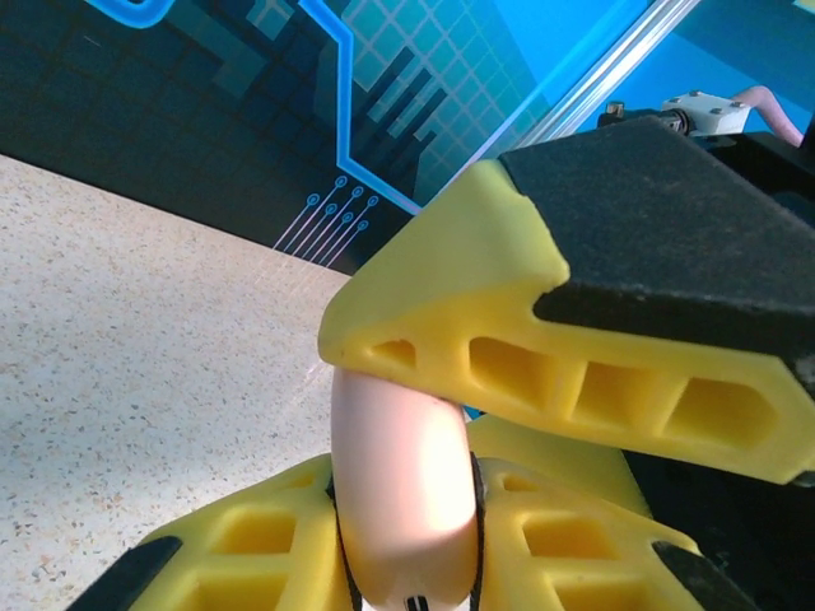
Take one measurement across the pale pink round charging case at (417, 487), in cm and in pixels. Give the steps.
Physical span ~ 1.9 cm
Edges: (335, 491), (474, 485)
Span in pixels = sqrt((474 - 335)**2 + (491 - 485)**2) = 139 px
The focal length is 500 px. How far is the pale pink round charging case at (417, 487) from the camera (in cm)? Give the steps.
Distance from the camera = focal length * physical span / span in pixels = 500 * 1.9 / 139 = 6.8 cm
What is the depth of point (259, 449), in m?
0.360
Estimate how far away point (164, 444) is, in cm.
30.4
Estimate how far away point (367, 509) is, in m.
0.065
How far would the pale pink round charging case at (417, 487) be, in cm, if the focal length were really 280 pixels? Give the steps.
Distance from the camera = focal length * physical span / span in pixels = 280 * 1.9 / 139 = 3.8 cm
